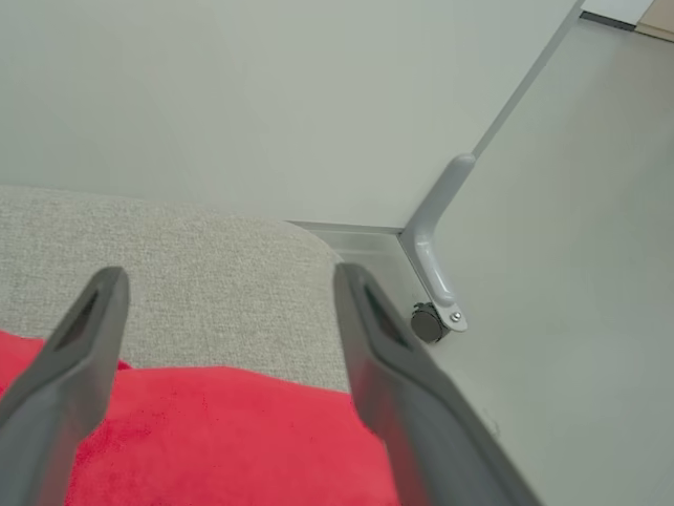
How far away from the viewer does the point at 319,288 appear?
352 mm

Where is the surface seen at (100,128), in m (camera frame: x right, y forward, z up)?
(-0.293, 0.603, 0.157)

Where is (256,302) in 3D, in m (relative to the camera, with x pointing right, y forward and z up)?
(-0.048, 0.311, -0.030)

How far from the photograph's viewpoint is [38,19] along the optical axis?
48.2 centimetres

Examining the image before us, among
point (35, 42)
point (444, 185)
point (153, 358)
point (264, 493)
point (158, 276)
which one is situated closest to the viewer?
point (264, 493)

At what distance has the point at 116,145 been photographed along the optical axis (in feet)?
2.064

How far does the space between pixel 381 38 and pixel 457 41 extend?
0.339 ft

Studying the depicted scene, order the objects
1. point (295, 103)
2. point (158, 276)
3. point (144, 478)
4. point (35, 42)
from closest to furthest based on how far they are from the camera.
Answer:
point (144, 478)
point (158, 276)
point (35, 42)
point (295, 103)

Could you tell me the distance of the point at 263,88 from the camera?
64.5 centimetres

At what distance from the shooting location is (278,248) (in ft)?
1.185

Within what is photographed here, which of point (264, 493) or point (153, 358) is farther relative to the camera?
point (153, 358)

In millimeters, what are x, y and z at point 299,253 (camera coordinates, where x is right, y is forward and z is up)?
(-26, 369, -1)

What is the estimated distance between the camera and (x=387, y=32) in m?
0.646

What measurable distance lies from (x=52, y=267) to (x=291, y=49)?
44.8 centimetres

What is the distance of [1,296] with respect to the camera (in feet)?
0.762

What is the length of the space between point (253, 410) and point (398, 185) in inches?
26.68

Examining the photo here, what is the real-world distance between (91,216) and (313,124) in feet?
1.501

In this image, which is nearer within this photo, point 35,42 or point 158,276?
point 158,276

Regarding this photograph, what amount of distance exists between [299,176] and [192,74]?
24.3 centimetres

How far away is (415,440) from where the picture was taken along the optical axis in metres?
0.078

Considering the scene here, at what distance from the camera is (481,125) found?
0.817m

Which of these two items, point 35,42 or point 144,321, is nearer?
point 144,321

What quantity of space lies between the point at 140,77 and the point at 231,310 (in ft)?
1.314
